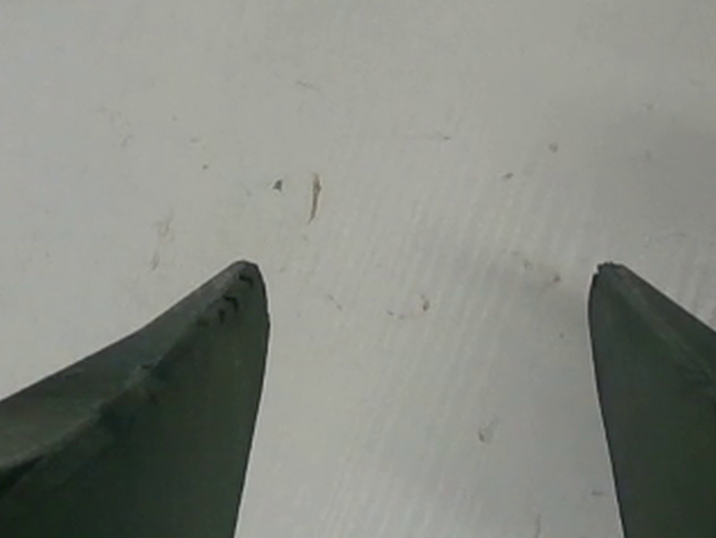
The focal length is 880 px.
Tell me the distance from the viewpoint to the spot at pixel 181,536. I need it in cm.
10.4
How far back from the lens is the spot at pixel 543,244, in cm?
25.6
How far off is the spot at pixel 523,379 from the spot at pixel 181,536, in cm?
16.7
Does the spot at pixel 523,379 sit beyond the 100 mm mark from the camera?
yes
